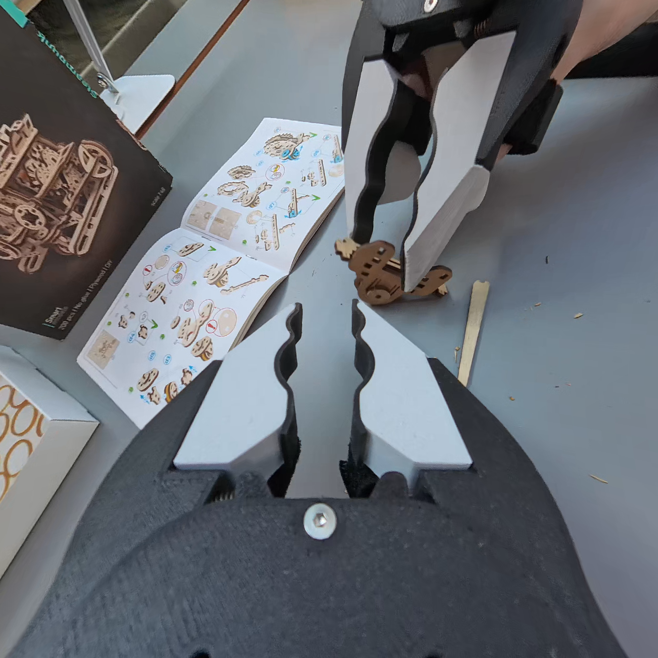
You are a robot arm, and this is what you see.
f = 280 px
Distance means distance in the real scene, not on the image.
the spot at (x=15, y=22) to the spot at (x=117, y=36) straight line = 450.4 cm
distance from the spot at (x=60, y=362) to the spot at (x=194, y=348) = 15.1 cm
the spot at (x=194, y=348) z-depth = 20.4 cm
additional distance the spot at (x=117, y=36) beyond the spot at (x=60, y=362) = 268.8 cm
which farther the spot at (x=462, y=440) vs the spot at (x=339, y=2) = the spot at (x=339, y=2)
